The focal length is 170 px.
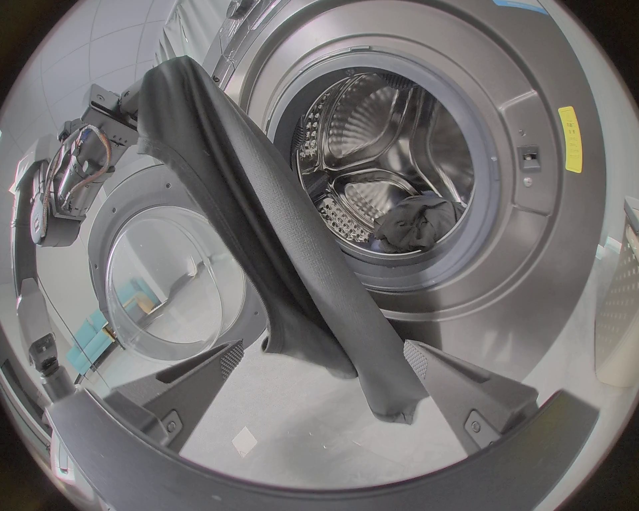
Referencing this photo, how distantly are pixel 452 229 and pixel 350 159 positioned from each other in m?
0.362

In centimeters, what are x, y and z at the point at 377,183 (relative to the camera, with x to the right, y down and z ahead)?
(16.6, -20.6, 45.9)

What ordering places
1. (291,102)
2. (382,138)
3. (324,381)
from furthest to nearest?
1. (324,381)
2. (382,138)
3. (291,102)

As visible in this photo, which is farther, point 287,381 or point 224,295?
point 287,381

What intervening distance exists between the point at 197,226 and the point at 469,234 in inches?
16.08

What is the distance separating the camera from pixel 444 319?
0.224m

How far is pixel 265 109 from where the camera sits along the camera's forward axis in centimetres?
20.5

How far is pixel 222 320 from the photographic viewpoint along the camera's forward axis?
0.333 metres

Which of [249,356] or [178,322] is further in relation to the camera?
[249,356]

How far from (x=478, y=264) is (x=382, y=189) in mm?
366

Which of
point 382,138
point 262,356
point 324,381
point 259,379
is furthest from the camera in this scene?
point 262,356

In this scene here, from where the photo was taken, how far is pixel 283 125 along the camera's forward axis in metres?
0.210

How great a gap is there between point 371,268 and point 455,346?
0.213 m

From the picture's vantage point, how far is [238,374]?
0.588 meters

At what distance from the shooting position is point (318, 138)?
45.4cm

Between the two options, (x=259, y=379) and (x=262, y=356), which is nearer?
(x=259, y=379)

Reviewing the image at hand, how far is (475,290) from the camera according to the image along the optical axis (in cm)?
17.3

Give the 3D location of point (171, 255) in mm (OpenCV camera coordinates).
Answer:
(-285, 1, 270)

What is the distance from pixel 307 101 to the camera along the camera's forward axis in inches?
7.46

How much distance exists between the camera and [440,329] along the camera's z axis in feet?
0.786

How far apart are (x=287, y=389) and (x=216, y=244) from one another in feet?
1.626

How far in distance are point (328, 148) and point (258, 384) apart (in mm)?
842

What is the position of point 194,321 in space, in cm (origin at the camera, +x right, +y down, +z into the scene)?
(-27.5, 14.6, 31.4)
